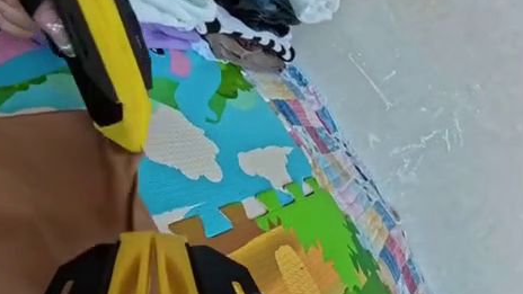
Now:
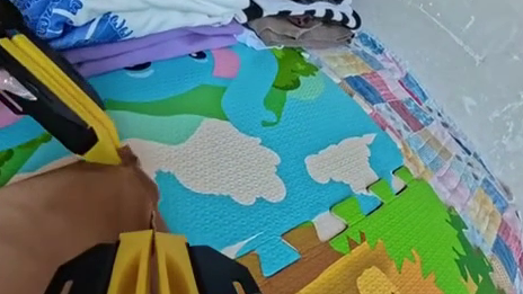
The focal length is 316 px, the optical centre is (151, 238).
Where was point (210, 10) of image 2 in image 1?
[180, 15]
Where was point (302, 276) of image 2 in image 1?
[234, 242]
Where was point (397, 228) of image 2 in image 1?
[305, 221]
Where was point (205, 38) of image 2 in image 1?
[167, 38]
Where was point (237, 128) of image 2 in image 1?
[186, 118]
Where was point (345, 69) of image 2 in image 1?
[273, 92]
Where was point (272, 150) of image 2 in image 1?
[212, 141]
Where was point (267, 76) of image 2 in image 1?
[212, 82]
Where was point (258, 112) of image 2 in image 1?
[203, 109]
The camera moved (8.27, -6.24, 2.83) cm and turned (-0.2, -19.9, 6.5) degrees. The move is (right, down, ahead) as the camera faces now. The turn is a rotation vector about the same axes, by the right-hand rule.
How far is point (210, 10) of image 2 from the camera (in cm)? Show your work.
Same point in image 1: (180, 15)
Lens distortion: too large to triangulate
Estimated depth: about 45.9 cm
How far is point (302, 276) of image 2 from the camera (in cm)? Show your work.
Same point in image 1: (234, 242)
Lens distortion: too large to triangulate
Estimated depth: about 34.2 cm
